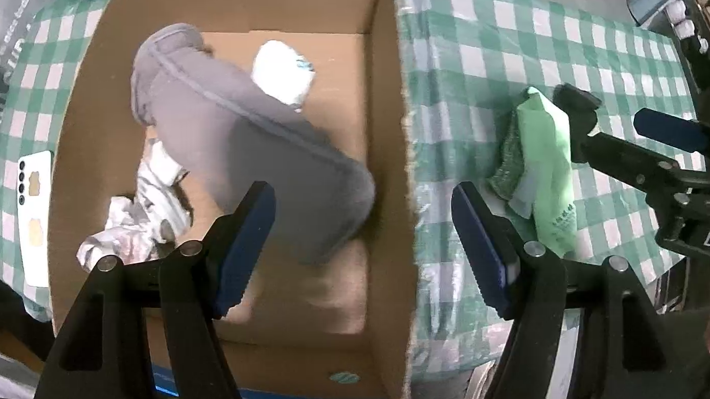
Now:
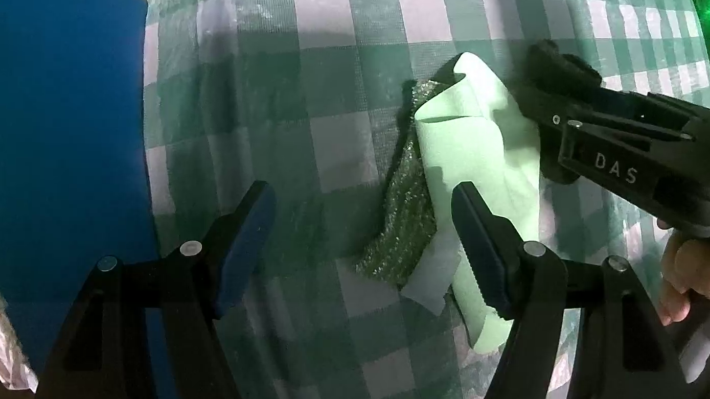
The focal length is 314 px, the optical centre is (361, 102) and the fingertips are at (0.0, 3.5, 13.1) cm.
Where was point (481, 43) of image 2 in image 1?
[540, 87]
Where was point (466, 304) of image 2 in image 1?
[539, 218]
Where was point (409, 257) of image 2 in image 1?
[513, 181]
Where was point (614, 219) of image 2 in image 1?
[620, 203]
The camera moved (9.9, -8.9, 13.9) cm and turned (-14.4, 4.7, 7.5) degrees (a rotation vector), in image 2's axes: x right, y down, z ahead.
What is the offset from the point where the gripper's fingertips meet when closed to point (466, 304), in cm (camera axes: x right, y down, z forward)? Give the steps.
Same point in image 1: (539, 218)
Lens distortion: too large to triangulate
Estimated depth: about 14.0 cm
Right of the camera: about 5.8 cm
Down from the camera: about 11.1 cm
From the fingertips = (right, down, depth) - fingertips = (5.8, 11.1, 14.0) - (0.0, 3.5, 13.1) = (5.8, 7.6, 0.9) cm
Between the fingers? no
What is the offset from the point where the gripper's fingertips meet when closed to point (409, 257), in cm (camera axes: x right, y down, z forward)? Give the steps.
Same point in image 1: (513, 181)
Lens distortion: large, but it has little effect on this depth
With the camera's turn undone = (513, 181) rotated by (14.4, -4.7, -7.5) degrees = (483, 82)
Shift in y = 82 - 257 = -175 px
Pixels from centre = 82 - 102 = -20 px
Depth = (focal length * move down - pixels from centre * move ahead) / shift = (314 * (-8.9) - (-20) * 13.9) / (-175) = (-2794.6 - (-278)) / (-175) = -2516.6 / (-175) = 14.4 cm
Right of the camera: about 2.4 cm
Down from the camera: about 7.9 cm
From the fingertips = (right, down, depth) - fingertips = (2.4, 7.9, 14.4) - (0.0, 3.5, 13.1) = (2.4, 4.4, 1.3) cm
Between the fingers? no
